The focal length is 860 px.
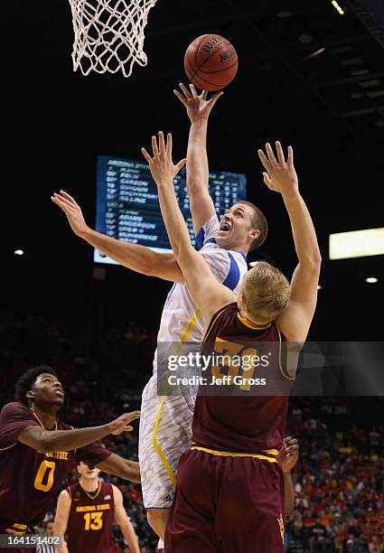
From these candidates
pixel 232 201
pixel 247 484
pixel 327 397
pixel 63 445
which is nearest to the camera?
pixel 247 484

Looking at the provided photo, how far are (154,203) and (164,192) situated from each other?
819 cm

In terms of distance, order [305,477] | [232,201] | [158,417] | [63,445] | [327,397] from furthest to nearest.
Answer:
[327,397] → [305,477] → [232,201] → [63,445] → [158,417]

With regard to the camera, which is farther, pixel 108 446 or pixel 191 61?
pixel 108 446

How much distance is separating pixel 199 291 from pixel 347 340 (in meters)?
14.7

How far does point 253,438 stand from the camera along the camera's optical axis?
3.01 meters

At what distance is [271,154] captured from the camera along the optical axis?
324 cm

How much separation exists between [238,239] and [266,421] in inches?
39.5

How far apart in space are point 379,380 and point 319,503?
14.9 ft

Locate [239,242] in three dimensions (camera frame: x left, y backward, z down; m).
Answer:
(-0.21, -3.78, -0.15)

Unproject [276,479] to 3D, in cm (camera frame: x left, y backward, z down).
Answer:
(-30, -305, 72)

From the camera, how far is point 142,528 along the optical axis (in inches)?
450

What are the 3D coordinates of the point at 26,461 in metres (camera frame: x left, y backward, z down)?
(0.94, -4.88, 1.04)

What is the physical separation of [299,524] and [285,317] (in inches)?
400

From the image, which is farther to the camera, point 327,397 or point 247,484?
point 327,397

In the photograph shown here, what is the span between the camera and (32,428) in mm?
4574

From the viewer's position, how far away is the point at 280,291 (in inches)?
119

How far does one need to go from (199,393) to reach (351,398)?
1474 cm

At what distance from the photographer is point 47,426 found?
16.7 feet

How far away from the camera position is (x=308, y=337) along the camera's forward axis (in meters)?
17.6

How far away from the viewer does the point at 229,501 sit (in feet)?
9.53

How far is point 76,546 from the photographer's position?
6.88 metres

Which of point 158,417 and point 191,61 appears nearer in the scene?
point 158,417
